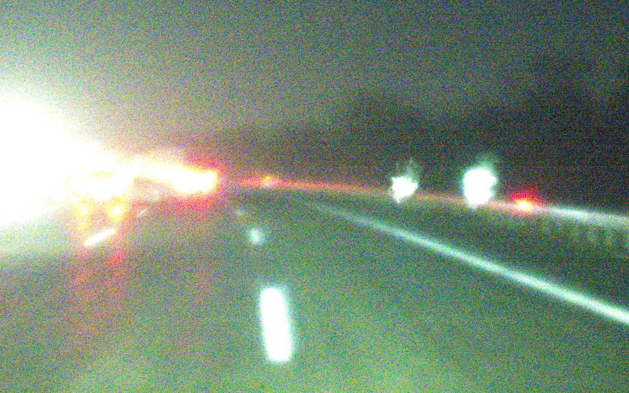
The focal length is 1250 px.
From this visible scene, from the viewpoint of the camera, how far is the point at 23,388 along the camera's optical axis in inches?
353

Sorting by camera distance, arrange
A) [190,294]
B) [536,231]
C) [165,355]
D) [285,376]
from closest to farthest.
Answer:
[285,376] → [165,355] → [190,294] → [536,231]

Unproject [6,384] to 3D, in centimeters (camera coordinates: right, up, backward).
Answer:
(-224, -136, -907)

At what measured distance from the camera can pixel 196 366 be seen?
9938 mm

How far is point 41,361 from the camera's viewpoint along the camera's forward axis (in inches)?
404

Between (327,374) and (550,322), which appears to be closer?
(327,374)

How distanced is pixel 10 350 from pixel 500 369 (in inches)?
168

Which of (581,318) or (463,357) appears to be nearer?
(463,357)

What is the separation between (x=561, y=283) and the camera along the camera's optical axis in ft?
57.8

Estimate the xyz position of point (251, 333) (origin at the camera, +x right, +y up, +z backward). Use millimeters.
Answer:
(-623, -1355, -12417)

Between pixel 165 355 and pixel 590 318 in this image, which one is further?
pixel 590 318

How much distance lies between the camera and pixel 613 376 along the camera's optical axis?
9.55m

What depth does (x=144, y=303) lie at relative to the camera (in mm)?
14330

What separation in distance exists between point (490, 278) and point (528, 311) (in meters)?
4.34

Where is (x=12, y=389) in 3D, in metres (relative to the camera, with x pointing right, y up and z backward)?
(-2.16, -1.37, -8.95)

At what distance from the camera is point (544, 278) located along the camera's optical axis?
18.3m

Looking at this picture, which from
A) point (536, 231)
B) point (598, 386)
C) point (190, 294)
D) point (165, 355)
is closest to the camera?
point (598, 386)

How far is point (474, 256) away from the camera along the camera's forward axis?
76.6 ft

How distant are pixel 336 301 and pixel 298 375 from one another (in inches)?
231

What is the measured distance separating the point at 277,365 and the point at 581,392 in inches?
103

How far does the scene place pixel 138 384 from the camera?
9.23 m

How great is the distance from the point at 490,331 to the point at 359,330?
1291 millimetres

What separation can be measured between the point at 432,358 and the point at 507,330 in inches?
95.4
